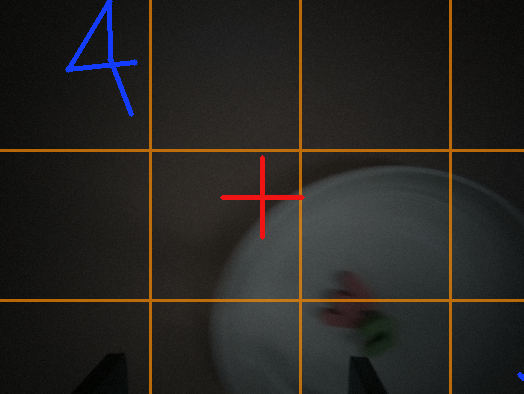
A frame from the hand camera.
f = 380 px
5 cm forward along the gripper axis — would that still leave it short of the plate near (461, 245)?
Yes.

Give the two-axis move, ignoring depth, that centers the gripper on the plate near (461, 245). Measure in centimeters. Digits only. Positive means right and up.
12.6, 4.1

